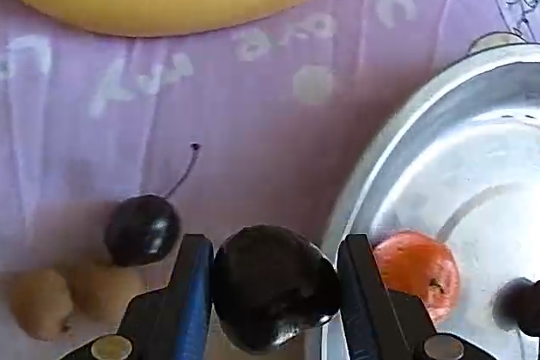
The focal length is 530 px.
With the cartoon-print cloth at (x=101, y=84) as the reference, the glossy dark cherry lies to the right in the picture.
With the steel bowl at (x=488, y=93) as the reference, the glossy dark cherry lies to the left in the picture.
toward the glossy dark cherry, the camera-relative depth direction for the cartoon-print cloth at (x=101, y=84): closer
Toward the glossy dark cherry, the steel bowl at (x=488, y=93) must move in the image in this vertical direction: down.
